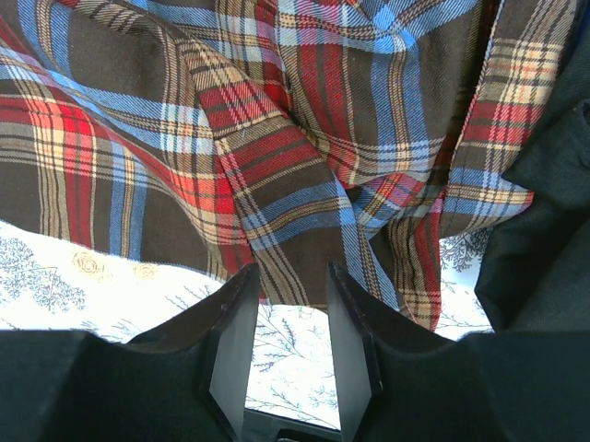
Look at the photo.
**how far is the cloth seen at (x=533, y=284) off the gripper centerline, left or right (cm)? Tell me briefly.**
Roughly 11.2 cm right.

**After a 4 cm push forward along its pointing axis, is the end effector still shy of the plaid shirt seen at (x=206, y=135)?**
Yes.

**How far apart sideways are the gripper tips and the plaid shirt seen at (x=206, y=135), and in what direction (cm)? Tell me briefly.**
Looks like 3.9 cm left.

